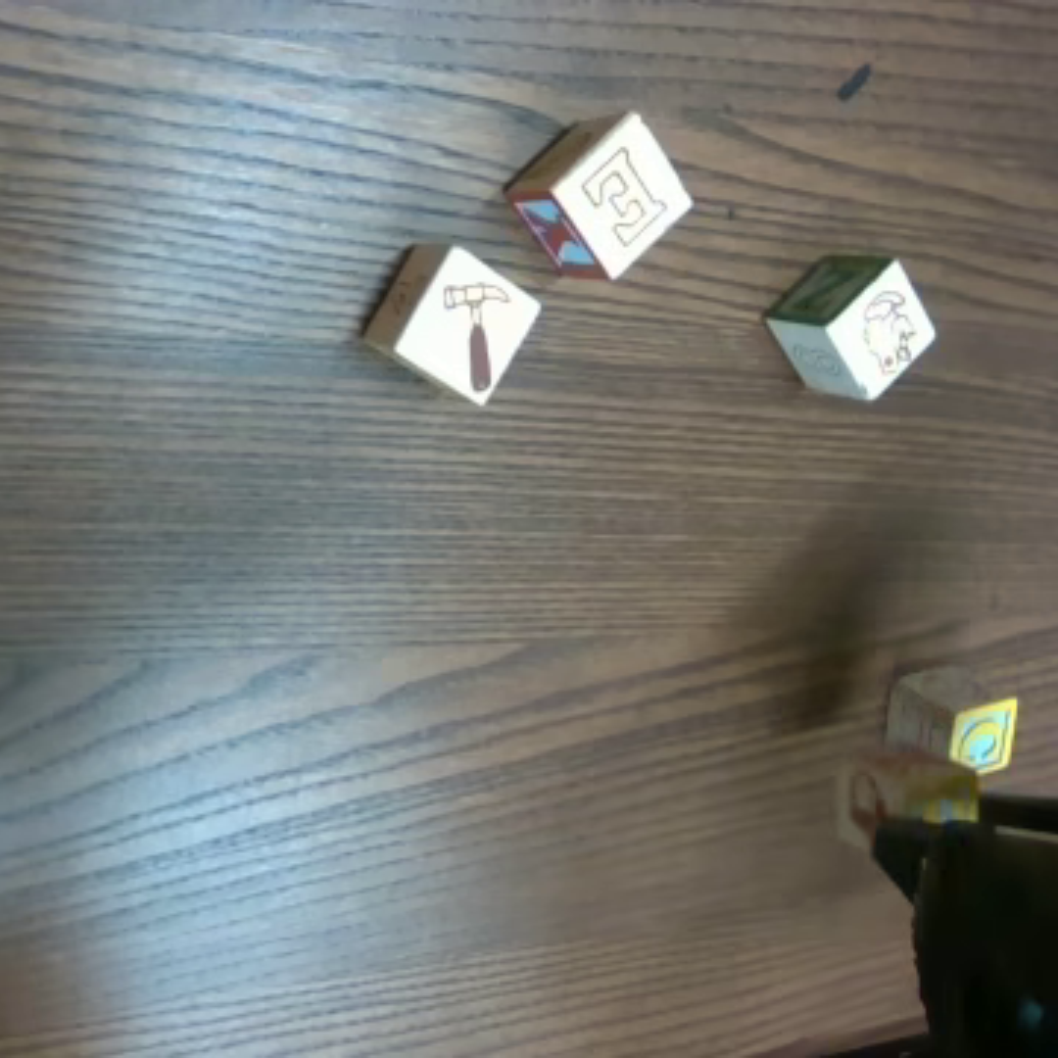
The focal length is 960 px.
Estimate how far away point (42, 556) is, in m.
0.25
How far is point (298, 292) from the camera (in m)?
0.25
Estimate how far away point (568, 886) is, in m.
0.34
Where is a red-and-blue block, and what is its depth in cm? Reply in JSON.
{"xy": [603, 195], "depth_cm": 24.0}
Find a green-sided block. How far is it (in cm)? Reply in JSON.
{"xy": [847, 327], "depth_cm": 27.4}
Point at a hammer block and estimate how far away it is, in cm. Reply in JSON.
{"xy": [465, 318], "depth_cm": 23.8}
